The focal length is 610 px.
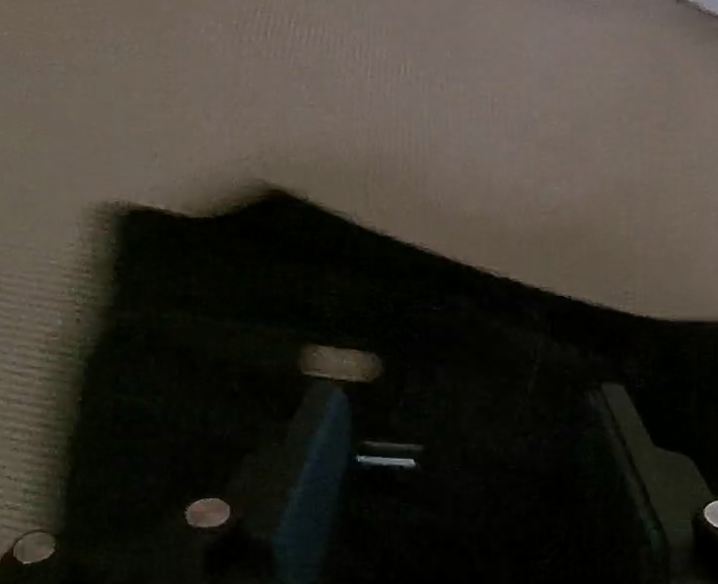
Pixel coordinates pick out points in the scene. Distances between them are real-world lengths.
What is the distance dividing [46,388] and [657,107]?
384mm

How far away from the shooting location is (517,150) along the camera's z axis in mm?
305

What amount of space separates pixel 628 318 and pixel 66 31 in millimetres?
311

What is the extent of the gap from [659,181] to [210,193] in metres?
0.254

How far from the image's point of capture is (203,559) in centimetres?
7.7

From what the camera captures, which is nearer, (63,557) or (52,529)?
(63,557)

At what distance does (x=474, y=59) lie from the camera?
32.8 cm

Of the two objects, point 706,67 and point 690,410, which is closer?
point 690,410

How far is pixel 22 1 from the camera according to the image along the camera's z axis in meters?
0.268

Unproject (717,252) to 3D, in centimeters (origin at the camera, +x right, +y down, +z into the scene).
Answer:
(20.9, -2.0, 31.1)

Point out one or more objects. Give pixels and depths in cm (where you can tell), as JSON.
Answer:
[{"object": "beige bed", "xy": [164, 83], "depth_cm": 26.9}, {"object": "black pants", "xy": [461, 349]}]

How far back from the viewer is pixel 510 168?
0.300 meters

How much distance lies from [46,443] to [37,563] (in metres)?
0.133

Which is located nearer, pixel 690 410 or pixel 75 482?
pixel 75 482

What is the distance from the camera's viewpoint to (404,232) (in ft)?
0.881

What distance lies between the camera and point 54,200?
23.1 centimetres

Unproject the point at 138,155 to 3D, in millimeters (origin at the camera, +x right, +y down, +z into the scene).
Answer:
(-99, -57, 251)

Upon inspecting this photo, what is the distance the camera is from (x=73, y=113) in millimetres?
250
